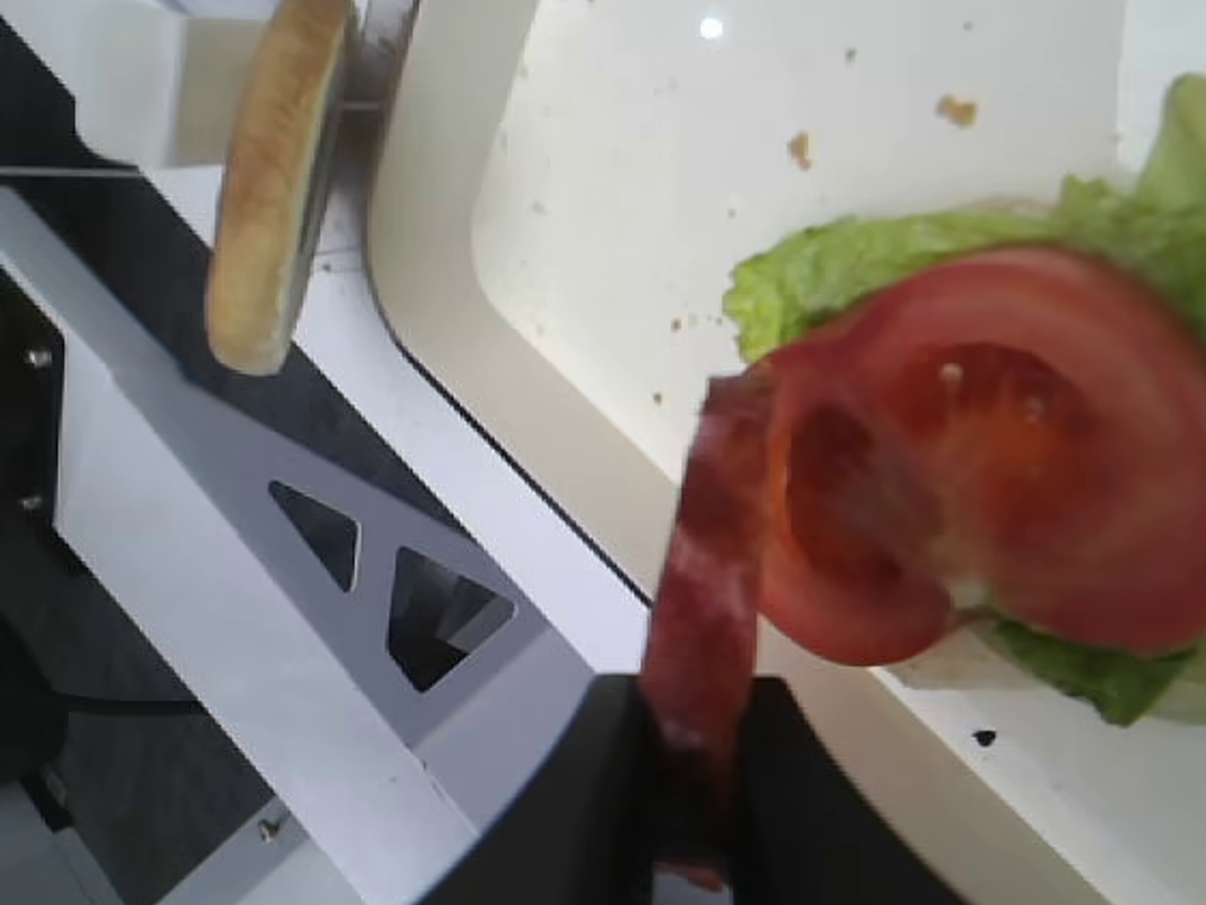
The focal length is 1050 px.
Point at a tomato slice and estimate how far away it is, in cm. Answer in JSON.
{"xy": [1011, 435], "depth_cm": 15.1}
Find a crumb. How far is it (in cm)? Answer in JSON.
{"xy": [957, 112], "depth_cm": 17.9}
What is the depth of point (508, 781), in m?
0.485
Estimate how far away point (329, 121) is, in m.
0.221
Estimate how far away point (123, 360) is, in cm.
36.6
